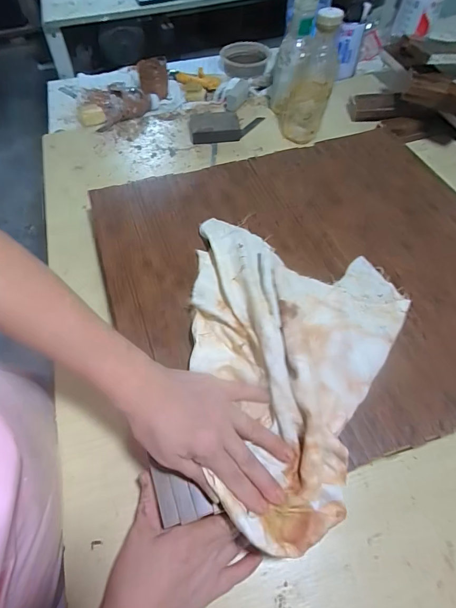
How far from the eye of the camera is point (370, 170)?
1.851 ft

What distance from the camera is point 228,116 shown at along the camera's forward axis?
0.70 meters

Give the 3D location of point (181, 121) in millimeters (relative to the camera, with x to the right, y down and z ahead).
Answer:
(-109, -411, 739)

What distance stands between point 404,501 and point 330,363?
0.16 meters

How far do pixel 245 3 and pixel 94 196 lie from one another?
121.8 centimetres

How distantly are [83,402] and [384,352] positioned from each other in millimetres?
359

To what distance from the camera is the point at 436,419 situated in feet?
1.24

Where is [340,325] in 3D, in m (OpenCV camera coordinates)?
(0.128, 0.024, 0.418)

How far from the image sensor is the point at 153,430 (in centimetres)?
29.7

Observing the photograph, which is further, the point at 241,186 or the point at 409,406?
the point at 241,186

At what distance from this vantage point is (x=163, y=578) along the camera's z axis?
0.975 ft

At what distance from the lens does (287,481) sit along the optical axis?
0.34 metres

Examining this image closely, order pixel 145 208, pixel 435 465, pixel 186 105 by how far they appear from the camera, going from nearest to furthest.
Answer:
pixel 435 465 < pixel 145 208 < pixel 186 105

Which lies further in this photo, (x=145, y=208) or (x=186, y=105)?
(x=186, y=105)

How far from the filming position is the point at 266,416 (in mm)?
362

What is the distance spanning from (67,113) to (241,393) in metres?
0.80

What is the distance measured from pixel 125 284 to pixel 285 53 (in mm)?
580

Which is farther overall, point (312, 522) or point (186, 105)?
point (186, 105)

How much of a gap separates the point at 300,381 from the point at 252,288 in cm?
11.9

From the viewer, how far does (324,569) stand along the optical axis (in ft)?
1.18

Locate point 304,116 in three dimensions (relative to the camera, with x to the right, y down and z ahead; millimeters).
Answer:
(144, -367, 668)

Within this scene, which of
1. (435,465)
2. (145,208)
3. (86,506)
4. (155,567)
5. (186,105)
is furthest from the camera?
(186,105)

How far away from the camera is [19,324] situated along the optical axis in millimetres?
283
